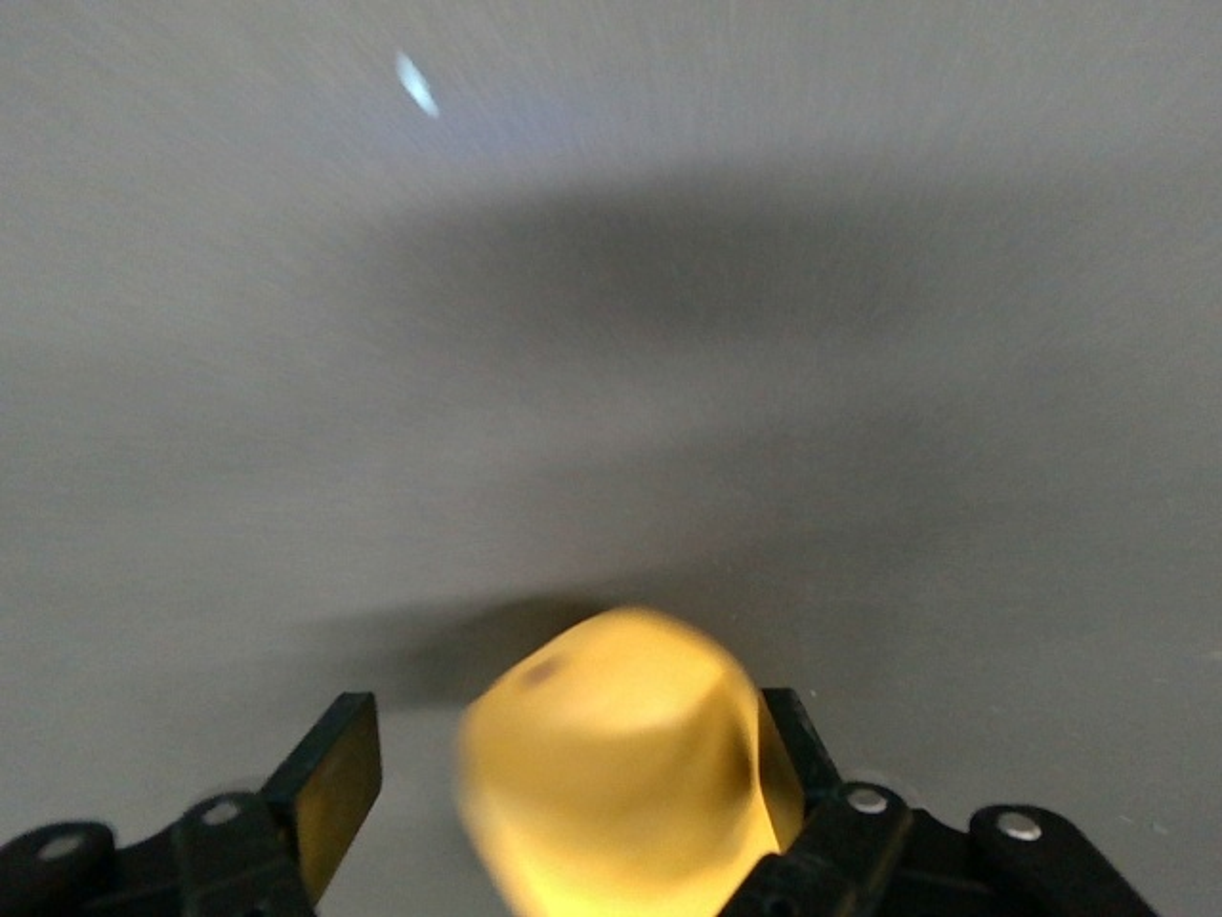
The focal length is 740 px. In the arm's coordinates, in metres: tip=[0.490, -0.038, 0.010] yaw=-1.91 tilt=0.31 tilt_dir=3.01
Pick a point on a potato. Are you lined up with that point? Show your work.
Potato: pixel (611, 767)
Going straight down, the gripper lands at: (570, 746)
Gap right in the image ≈ 0.009 m
Gap up in the image ≈ 0.012 m, after correcting for the viewing angle (in raw pixels, the point is below the landing spot)
Image right, in the arm's axes = (cos(yaw), sin(yaw)) = (cos(-1.91), sin(-1.91)) = (-0.333, -0.943)
Image up, in the arm's axes = (-sin(yaw), cos(yaw)) = (0.943, -0.333)
Move = gap right × image right + gap up × image up = 0.009 × (-0.333, -0.943) + 0.012 × (0.943, -0.333) = (0.008, -0.012) m
New position = tip + move = (0.490, -0.038) + (0.008, -0.012) = (0.498, -0.050) m
Length of the move = √(0.008² + (-0.012)²) = 0.014 m
Lined up (within 0.02 m)? 0.014 < 0.02, so yes
